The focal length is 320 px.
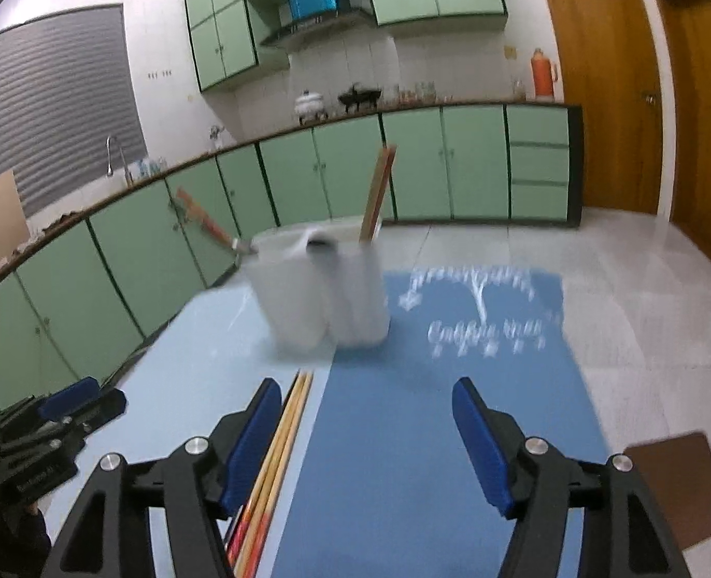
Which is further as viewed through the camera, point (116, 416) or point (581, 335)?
point (581, 335)

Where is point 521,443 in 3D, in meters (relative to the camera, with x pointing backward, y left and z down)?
(-0.070, -0.045, 0.041)

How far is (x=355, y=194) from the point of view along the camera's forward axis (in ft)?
6.74

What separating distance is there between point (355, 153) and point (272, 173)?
66.5 centimetres

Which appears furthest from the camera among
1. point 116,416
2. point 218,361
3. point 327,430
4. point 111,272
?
point 111,272

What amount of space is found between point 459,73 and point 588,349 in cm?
197.7

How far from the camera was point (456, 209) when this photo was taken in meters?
1.87

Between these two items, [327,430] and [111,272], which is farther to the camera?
[111,272]

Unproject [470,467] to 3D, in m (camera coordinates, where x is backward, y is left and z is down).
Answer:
(-0.201, -0.086, 0.134)

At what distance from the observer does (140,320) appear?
133.7cm

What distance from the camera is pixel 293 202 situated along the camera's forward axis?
225.9 centimetres

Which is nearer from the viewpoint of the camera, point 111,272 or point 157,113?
point 111,272

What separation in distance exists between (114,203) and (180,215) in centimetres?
41.2

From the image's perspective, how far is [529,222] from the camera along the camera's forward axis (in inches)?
67.67

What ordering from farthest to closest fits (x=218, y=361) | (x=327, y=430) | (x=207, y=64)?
(x=207, y=64), (x=218, y=361), (x=327, y=430)

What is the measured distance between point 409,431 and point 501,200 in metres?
1.81

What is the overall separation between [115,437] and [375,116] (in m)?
1.93

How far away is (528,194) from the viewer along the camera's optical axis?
1.62 metres

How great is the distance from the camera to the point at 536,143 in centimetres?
144.5

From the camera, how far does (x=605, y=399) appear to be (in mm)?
682

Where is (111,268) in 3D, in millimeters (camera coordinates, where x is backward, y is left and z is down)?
(-1173, 1156, -114)

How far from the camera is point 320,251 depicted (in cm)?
28.9

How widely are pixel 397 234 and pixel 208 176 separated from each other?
123.4 cm
